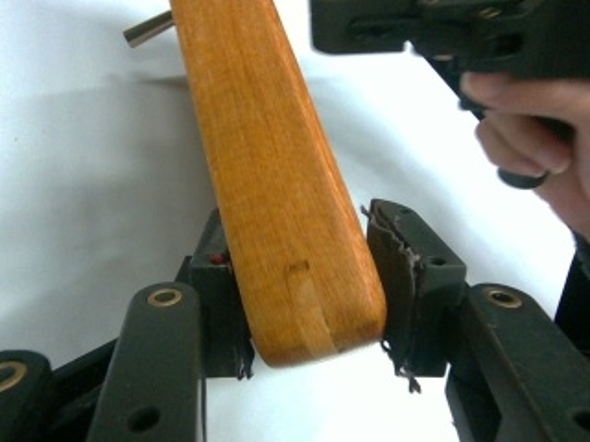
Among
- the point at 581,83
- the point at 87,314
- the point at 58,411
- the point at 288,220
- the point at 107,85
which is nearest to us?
the point at 58,411

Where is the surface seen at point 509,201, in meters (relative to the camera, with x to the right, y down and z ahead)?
(0.188, -0.017, 0.362)

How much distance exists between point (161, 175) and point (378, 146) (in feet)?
0.547

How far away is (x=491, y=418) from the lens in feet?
0.227

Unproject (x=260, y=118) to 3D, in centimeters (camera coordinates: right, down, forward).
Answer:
(-0.8, -2.3, 8.9)

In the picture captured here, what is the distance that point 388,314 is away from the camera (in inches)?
3.51

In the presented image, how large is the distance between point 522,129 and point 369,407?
144 millimetres

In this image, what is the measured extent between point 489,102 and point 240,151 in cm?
12.7

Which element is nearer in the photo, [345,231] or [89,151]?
[345,231]

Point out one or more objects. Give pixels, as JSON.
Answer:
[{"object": "small metal peg", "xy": [148, 28]}]

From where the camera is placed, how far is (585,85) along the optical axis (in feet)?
0.502

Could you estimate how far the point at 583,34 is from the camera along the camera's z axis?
138 millimetres

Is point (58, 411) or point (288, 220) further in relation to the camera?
point (288, 220)

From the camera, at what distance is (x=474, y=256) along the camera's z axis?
0.923 ft

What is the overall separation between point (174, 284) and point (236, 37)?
0.061m

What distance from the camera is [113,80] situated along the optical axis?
0.178 metres

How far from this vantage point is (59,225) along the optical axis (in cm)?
13.3

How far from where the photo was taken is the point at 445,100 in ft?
1.311
